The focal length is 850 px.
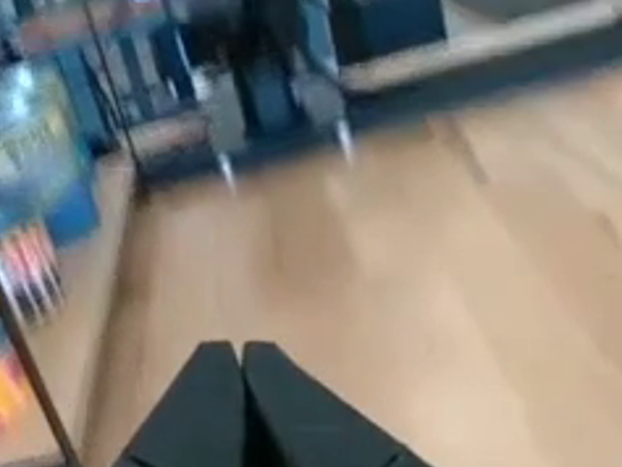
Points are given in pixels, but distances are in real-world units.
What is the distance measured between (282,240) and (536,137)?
211mm

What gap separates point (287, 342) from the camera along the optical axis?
49.5 centimetres

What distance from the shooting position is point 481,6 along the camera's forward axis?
3.980 metres

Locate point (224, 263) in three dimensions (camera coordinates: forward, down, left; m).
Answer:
(0.605, 0.021, 0.063)

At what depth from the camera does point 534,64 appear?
792mm

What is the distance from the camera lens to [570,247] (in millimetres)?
524

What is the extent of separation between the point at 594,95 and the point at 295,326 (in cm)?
35.7

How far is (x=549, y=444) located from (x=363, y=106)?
1.501 ft

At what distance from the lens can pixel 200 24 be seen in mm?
741

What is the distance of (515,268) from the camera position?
51.6 centimetres

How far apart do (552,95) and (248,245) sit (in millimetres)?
299

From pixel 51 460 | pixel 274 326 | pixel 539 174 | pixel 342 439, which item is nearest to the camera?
pixel 342 439

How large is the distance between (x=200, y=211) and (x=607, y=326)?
358mm

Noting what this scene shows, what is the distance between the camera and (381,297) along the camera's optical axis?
518 mm

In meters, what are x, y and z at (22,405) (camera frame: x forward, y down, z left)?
(0.409, 0.086, 0.144)

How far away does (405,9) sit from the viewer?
241.3 centimetres

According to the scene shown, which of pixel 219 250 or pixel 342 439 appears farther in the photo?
pixel 219 250

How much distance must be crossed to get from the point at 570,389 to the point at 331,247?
0.218m

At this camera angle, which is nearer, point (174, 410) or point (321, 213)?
point (174, 410)

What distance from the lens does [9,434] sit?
0.392 m

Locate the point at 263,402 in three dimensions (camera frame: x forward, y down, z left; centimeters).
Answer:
(8.7, 1.7, 0.5)

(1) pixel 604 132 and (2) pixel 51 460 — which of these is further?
(1) pixel 604 132

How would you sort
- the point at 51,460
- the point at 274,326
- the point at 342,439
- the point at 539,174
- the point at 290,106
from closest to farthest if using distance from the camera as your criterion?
the point at 342,439
the point at 51,460
the point at 274,326
the point at 539,174
the point at 290,106
